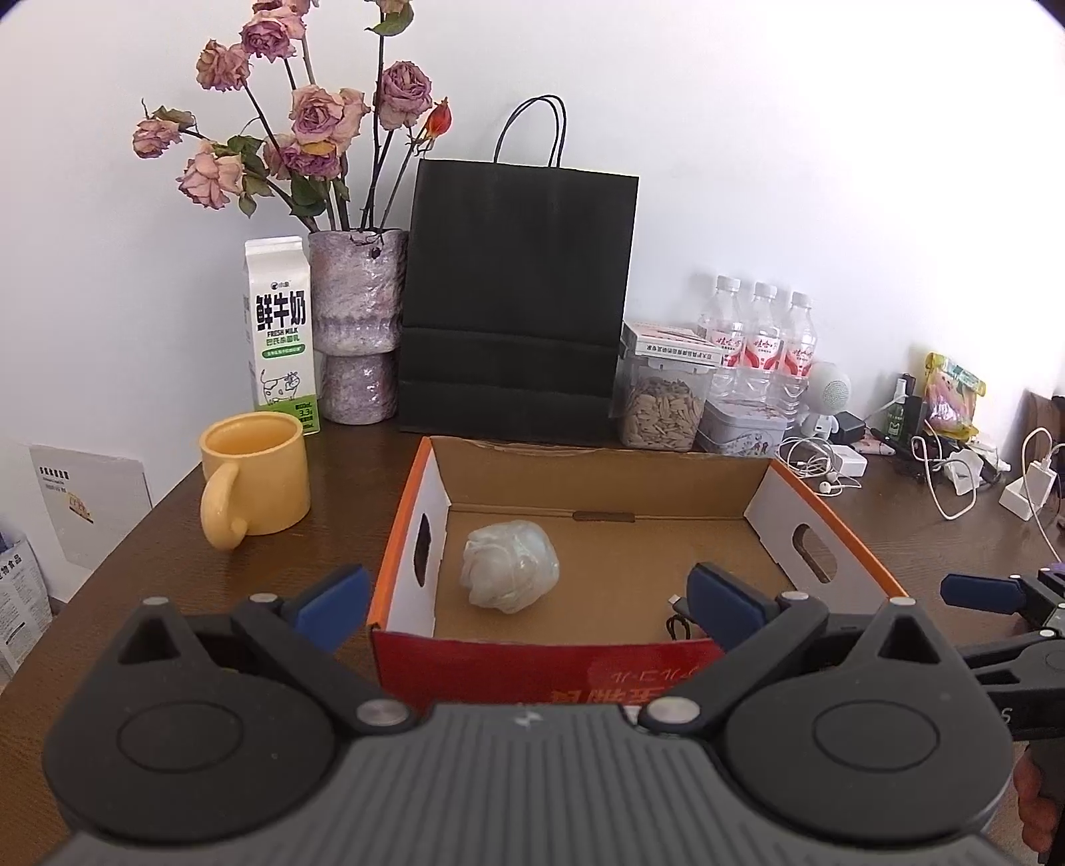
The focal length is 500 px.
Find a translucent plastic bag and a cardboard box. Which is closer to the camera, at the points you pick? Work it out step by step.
Translucent plastic bag: pixel (508, 560), depth ~ 30.3 cm
Cardboard box: pixel (630, 521), depth ~ 44.7 cm
Compare the depths: 30.3 < 44.7
Answer: translucent plastic bag
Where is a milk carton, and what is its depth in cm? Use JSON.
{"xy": [275, 262], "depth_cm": 46.7}
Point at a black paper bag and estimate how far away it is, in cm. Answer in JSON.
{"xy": [516, 254], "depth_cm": 52.6}
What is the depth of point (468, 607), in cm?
32.8
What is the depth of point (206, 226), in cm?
57.7
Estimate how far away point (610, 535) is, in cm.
42.6
